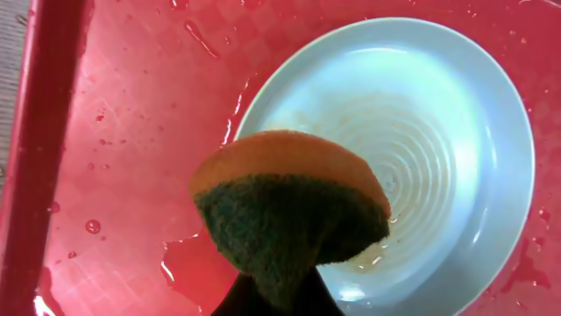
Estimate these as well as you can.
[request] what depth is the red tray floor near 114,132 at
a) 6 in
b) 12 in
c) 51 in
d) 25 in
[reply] a
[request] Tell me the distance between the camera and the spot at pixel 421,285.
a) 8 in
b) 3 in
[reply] a
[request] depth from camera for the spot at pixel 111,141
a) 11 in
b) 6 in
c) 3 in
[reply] b
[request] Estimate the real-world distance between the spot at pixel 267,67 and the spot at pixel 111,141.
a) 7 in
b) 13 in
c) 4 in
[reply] c
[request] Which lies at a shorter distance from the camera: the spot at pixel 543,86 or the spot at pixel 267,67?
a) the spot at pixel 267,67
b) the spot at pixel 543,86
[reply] a
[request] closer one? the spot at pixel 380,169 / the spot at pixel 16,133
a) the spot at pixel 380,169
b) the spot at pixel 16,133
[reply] b
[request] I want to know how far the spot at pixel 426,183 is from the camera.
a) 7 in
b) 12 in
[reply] a
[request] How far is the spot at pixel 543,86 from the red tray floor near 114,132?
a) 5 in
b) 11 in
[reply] b
